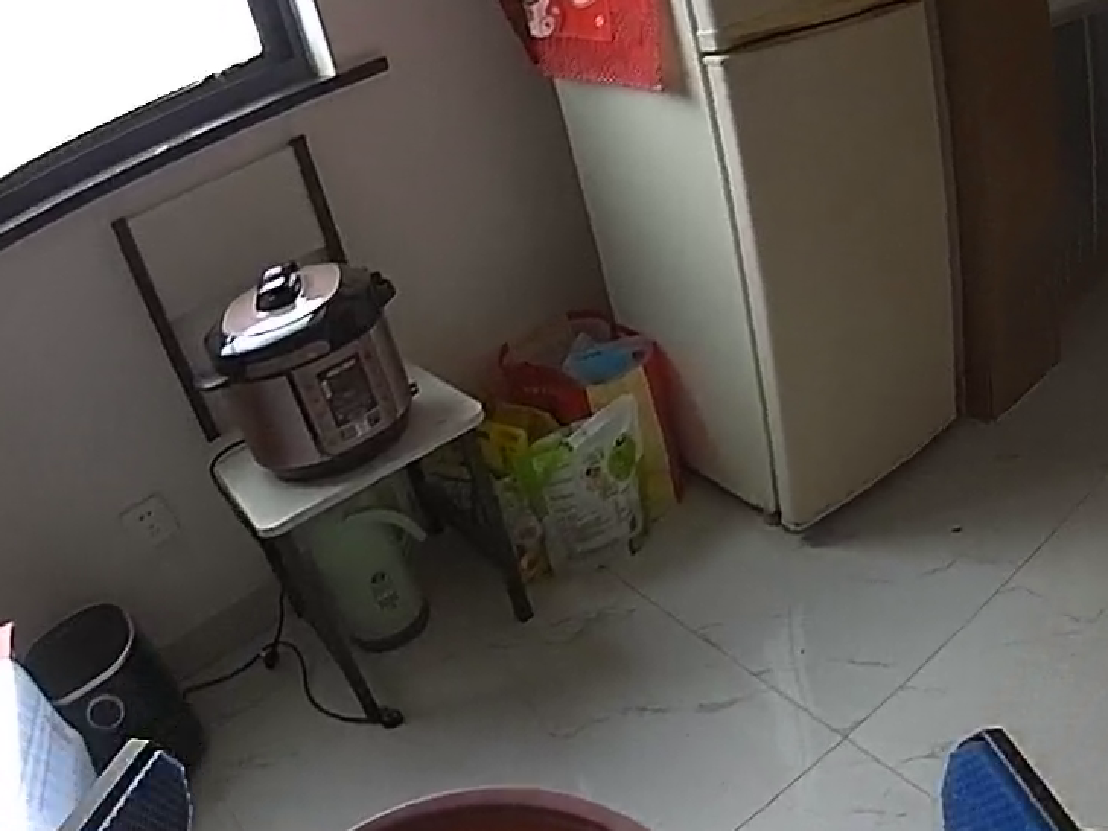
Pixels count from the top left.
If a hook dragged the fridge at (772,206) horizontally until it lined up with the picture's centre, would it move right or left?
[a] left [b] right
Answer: [a]
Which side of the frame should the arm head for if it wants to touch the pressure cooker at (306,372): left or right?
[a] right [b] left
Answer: [b]
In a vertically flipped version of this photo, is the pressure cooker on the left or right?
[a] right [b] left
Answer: [b]
